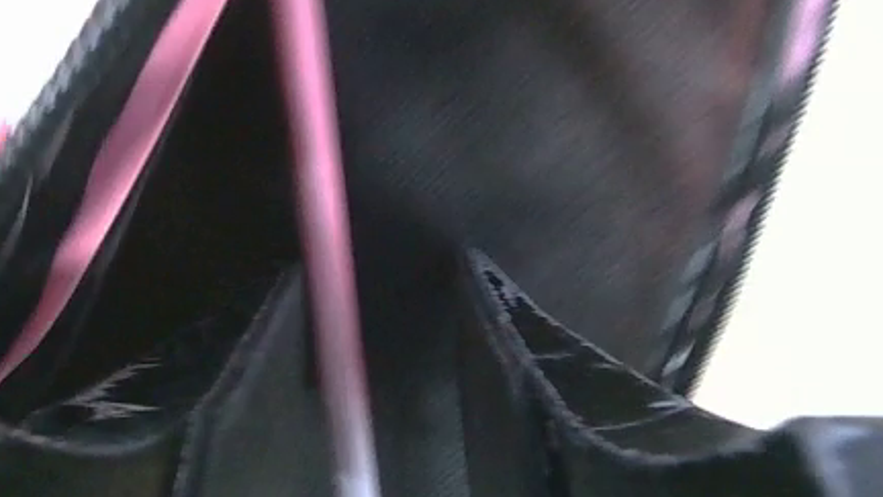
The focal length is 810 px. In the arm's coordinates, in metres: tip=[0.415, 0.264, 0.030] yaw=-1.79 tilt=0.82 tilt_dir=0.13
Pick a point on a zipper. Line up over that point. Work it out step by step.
Zipper: pixel (689, 352)
Where the gripper would land: (374, 266)
Offset right in the picture ~ 0.055 m
Offset up in the picture ~ -0.013 m
Picture right, in the arm's axes = (cos(yaw), sin(yaw)) = (cos(-1.79), sin(-1.79)) = (-0.217, -0.976)
Picture up, in the arm's axes = (-sin(yaw), cos(yaw)) = (0.976, -0.217)
Move = offset right * picture right + offset up * picture up = 0.055 * (-0.217, -0.976) + (-0.013) * (0.976, -0.217) = (-0.025, -0.051) m
Target = tip + move = (0.415, 0.264) + (-0.025, -0.051) = (0.390, 0.213) m
Distance to move = sqrt((-0.025)**2 + (-0.051)**2) = 0.057 m
Lined up before moving (within 0.02 m)? 0.057 >= 0.02, so no
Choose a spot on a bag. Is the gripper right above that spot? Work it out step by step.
Bag: pixel (305, 340)
Where the gripper would land: (374, 266)
Offset right in the picture ~ -0.008 m
Offset up in the picture ~ -0.010 m
Picture right, in the arm's axes = (cos(yaw), sin(yaw)) = (cos(-1.79), sin(-1.79)) = (-0.217, -0.976)
Picture up, in the arm's axes = (-sin(yaw), cos(yaw)) = (0.976, -0.217)
Move = offset right * picture right + offset up * picture up = -0.008 * (-0.217, -0.976) + (-0.010) * (0.976, -0.217) = (-0.008, 0.010) m
Target = tip + move = (0.415, 0.264) + (-0.008, 0.010) = (0.407, 0.274) m
Distance to move = sqrt((-0.008)**2 + 0.010**2) = 0.013 m
Lined up (within 0.02 m)? 0.013 < 0.02, so yes
